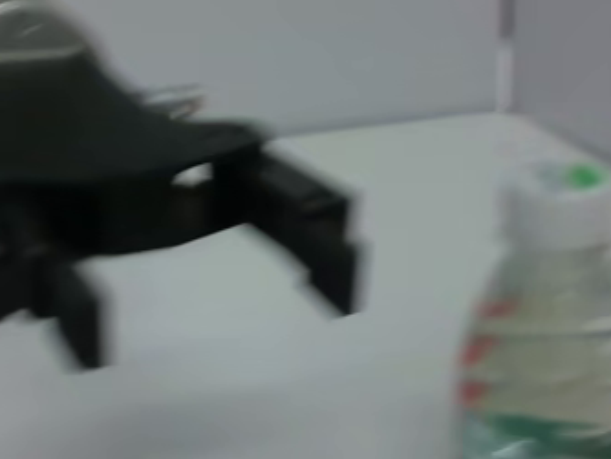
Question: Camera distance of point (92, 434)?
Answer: 0.518 metres.

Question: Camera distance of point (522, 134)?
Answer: 0.890 metres.

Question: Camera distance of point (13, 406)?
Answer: 0.539 metres.

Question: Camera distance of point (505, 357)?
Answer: 0.336 metres.

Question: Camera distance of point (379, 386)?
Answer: 0.554 metres.

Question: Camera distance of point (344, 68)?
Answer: 0.892 metres.

